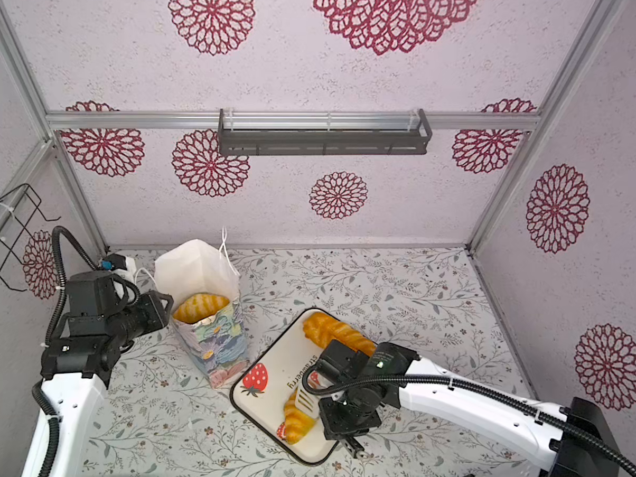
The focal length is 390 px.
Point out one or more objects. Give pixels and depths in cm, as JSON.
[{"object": "fake croissant", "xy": [196, 305], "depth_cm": 93.4}, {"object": "white floral paper bag", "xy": [205, 296], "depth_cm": 94.5}]
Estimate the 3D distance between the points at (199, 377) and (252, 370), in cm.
13.1
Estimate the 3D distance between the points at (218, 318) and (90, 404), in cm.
32.0
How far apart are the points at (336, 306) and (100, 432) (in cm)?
66.4
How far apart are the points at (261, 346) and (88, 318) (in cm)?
53.5
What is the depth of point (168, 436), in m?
0.874
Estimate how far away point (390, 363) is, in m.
0.556
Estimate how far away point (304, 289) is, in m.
1.139
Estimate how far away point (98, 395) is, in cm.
50.8
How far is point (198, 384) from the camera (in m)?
0.954
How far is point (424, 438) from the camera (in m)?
0.868
